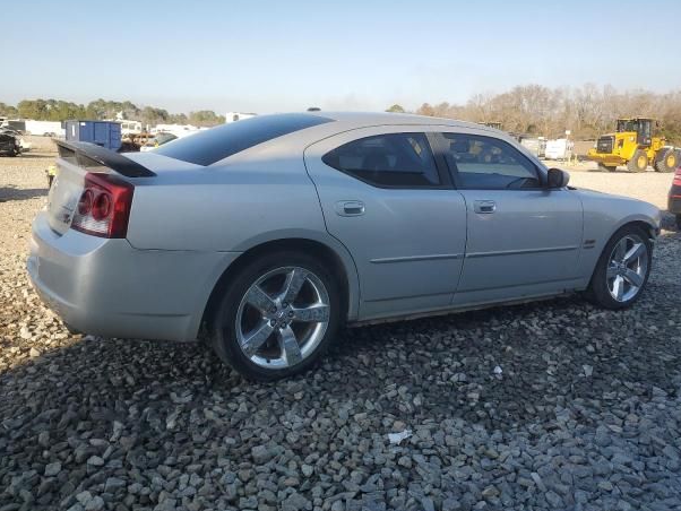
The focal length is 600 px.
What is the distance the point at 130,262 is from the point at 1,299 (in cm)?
232

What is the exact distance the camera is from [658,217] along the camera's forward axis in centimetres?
510

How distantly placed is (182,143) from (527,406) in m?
2.63

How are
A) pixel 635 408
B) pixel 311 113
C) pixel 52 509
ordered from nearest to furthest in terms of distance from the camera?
pixel 52 509
pixel 635 408
pixel 311 113

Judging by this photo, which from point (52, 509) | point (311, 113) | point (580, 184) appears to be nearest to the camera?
point (52, 509)

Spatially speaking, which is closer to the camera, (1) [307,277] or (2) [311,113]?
(1) [307,277]

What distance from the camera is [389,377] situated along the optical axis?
3.48 metres

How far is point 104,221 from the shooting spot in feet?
9.34

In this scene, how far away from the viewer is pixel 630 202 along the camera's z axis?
194 inches

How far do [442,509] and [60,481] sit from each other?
1515 mm

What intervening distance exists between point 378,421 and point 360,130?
68.1 inches

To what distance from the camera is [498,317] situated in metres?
4.55

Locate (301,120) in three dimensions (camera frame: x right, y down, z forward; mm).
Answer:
(-248, -858, 3816)

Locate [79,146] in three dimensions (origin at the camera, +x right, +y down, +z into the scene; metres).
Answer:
(-1.39, -0.58, 3.19)

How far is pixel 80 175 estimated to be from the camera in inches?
120

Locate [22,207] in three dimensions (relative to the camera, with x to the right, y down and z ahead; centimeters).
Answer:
(-582, -88, 1097)

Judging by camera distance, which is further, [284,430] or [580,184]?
[580,184]

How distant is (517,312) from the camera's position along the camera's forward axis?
469 centimetres

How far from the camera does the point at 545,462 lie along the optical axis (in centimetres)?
269

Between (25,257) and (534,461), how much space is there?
5496mm

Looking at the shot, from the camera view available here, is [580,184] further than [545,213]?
Yes

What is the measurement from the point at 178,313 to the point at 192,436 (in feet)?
2.02

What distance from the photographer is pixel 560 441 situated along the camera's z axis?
114 inches
